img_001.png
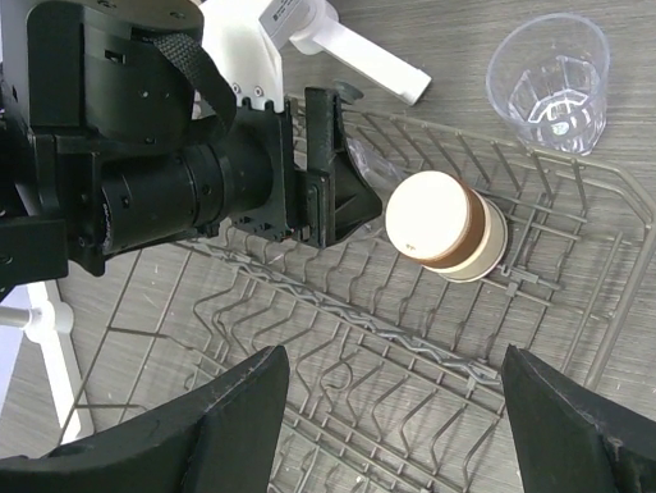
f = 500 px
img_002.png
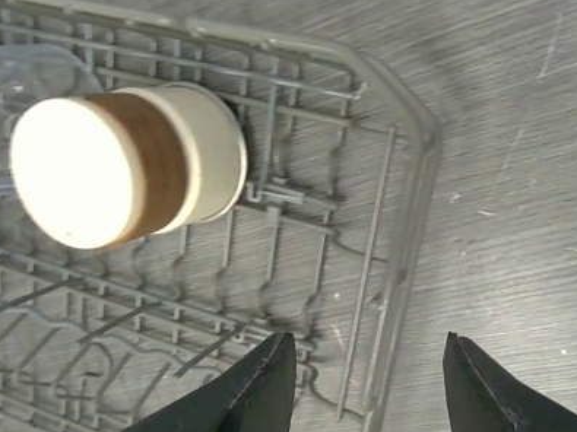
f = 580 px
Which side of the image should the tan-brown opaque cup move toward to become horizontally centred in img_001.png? left
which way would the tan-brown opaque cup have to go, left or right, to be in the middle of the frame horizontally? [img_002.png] right
